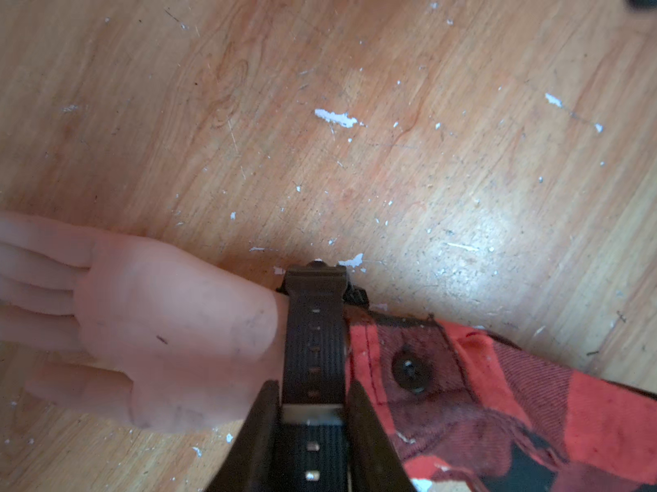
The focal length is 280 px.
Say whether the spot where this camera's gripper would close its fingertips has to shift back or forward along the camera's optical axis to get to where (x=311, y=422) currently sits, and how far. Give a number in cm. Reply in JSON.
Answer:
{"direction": "back", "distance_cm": 1.8}

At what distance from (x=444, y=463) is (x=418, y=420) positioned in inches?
0.94

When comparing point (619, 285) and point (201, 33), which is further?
point (619, 285)

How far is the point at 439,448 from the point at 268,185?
15.5cm

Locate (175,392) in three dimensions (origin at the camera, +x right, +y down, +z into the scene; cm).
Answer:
(-6.7, 6.0, 11.8)

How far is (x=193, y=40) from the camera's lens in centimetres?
17.3

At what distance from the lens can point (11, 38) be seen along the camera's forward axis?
0.552ft

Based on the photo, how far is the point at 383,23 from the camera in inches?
6.97

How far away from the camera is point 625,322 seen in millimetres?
196

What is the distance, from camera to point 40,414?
186 mm

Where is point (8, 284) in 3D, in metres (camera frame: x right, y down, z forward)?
(-0.152, 0.017, 0.122)

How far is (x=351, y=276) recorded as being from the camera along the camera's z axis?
0.614 feet

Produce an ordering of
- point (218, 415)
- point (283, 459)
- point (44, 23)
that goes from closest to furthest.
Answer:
point (283, 459)
point (218, 415)
point (44, 23)

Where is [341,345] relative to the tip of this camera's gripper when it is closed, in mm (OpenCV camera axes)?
(10, -16, 0)

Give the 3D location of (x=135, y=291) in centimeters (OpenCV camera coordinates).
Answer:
(-8.0, 1.8, 11.1)

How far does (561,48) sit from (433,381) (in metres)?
0.212

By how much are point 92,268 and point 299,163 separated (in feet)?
0.402

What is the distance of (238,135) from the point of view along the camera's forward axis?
0.178 meters

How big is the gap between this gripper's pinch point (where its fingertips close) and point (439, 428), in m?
0.050

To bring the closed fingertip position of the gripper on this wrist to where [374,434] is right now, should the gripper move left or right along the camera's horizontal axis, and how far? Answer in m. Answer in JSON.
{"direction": "right", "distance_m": 0.017}

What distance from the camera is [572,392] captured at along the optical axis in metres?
0.125

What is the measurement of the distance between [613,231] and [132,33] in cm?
34.0

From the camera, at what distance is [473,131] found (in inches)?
7.24

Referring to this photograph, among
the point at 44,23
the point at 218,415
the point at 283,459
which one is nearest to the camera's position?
the point at 283,459

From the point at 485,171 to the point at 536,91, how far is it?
5.7 cm

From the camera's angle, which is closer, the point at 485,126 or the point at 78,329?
the point at 78,329

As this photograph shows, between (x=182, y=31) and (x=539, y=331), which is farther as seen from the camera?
(x=539, y=331)
